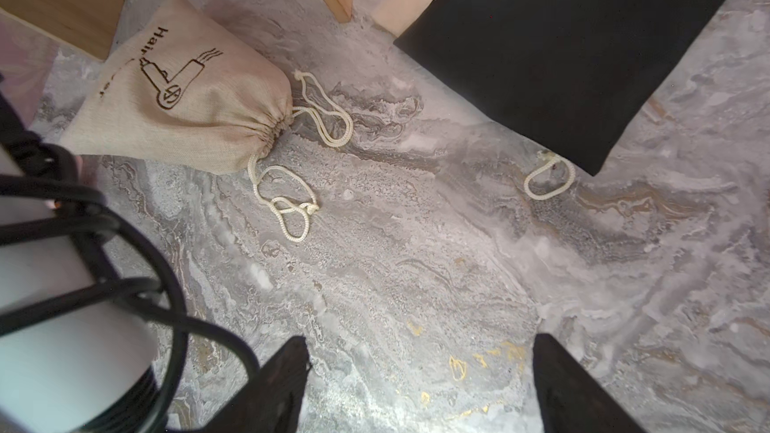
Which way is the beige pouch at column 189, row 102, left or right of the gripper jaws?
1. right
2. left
2
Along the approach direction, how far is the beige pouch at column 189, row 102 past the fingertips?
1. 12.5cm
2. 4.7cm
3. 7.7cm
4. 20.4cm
4
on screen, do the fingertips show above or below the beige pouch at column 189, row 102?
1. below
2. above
1
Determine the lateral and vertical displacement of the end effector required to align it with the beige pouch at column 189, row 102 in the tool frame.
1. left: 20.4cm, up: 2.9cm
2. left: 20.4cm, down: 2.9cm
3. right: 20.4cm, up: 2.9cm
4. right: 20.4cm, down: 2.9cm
1
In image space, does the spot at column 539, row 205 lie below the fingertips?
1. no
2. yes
1
